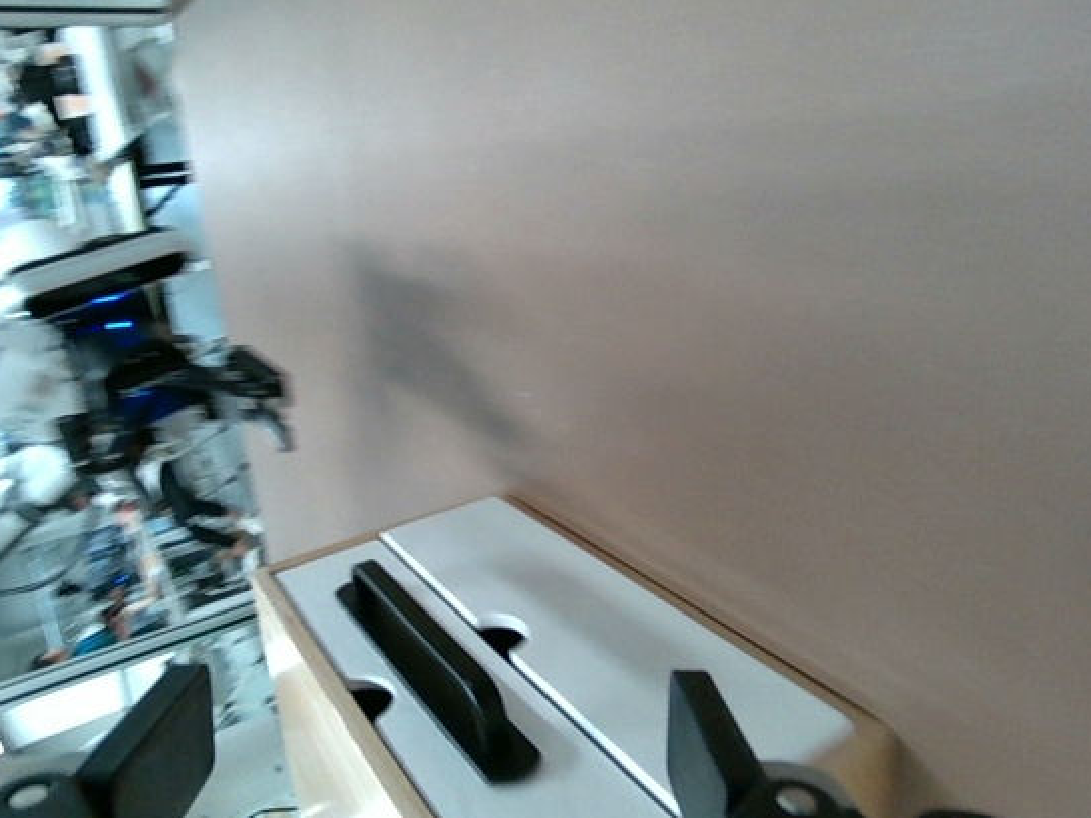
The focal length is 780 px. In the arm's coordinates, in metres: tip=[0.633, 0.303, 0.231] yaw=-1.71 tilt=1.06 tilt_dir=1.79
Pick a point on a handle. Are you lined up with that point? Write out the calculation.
Handle: at (444, 672)
Spot straight below the gripper: (1013, 429)
Offset right in the image ≈ -0.154 m
Offset up in the image ≈ -0.159 m
Image right, in the arm's axes = (cos(yaw), sin(yaw)) = (cos(-1.71), sin(-1.71)) = (-0.139, -0.990)
Image up, in the arm's axes = (-sin(yaw), cos(yaw)) = (0.990, -0.139)
Move = offset right × image right + offset up × image up = -0.154 × (-0.139, -0.990) + (-0.159) × (0.990, -0.139) = (-0.136, 0.175) m
New position = tip + move = (0.633, 0.303) + (-0.136, 0.175) = (0.497, 0.478) m
Distance to move = √((-0.136)² + 0.175²) = 0.222 m
Lined up (within 0.02 m)? 0.222 ≥ 0.02, so no
